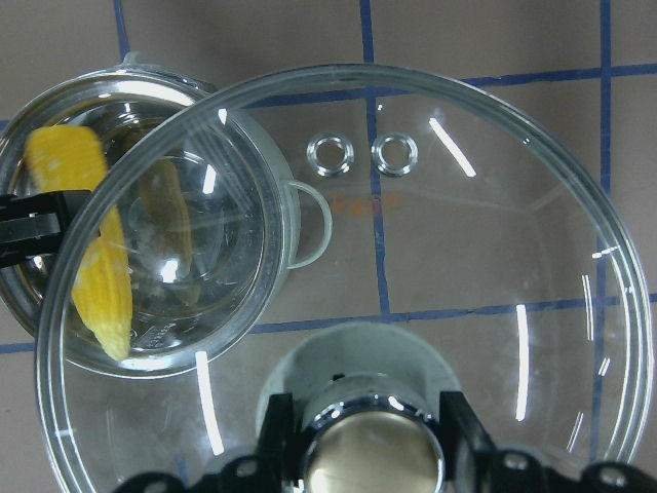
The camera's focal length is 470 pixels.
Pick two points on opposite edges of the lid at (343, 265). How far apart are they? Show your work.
Real size ≈ 12.9 cm
Edges: (342, 66), (345, 453)
Size in pixels = √((345 − 342)² + (453 − 66)²) = 387 px
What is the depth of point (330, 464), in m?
0.131
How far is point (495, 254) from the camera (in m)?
0.505
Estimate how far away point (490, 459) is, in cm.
11.4
